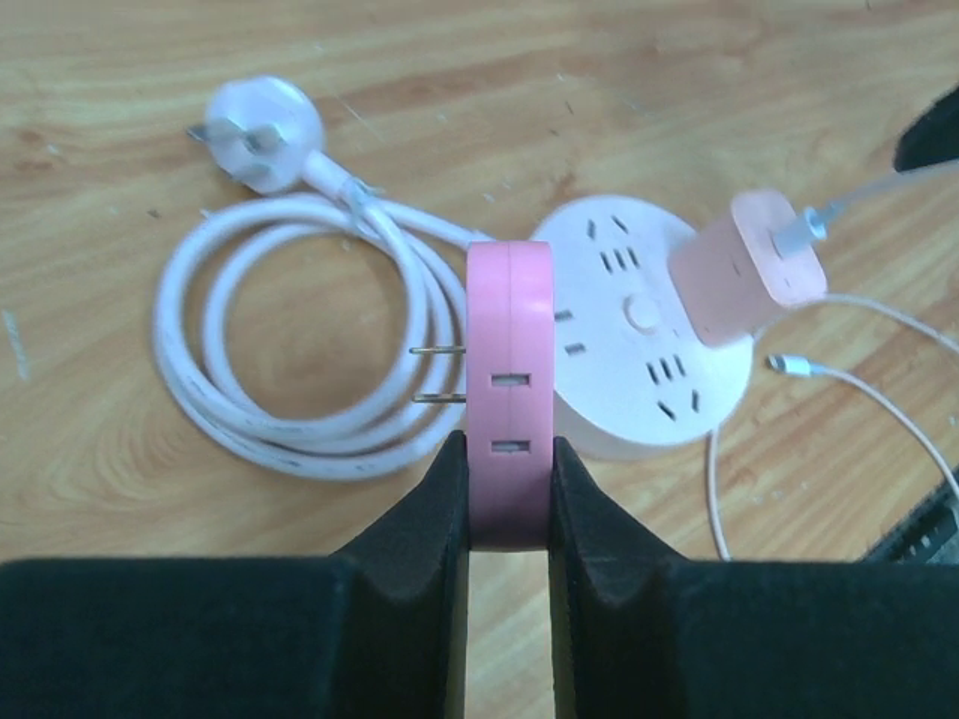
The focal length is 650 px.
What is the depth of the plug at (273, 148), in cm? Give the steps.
Actual size ≈ 3.6 cm
Edge pixels: (240, 182), (315, 106)
Size in the image = √((315 − 240)² + (182 − 106)²) = 107 px
Depth = focal length × actual size / size in the image = 650 × 3.6 / 107 = 21.9 cm
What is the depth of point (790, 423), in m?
0.29
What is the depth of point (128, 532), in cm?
18.6
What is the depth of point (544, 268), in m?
0.12
